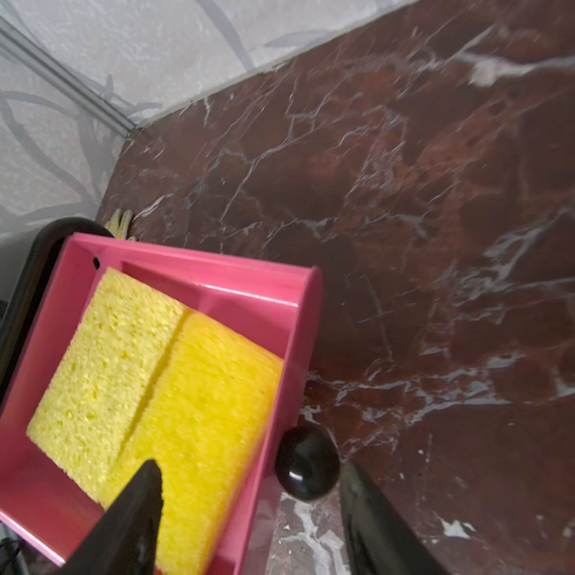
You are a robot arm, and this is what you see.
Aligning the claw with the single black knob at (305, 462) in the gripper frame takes 2.5 cm to the right and 3.7 cm down.
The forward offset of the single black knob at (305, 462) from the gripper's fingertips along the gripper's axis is 3.2 cm.
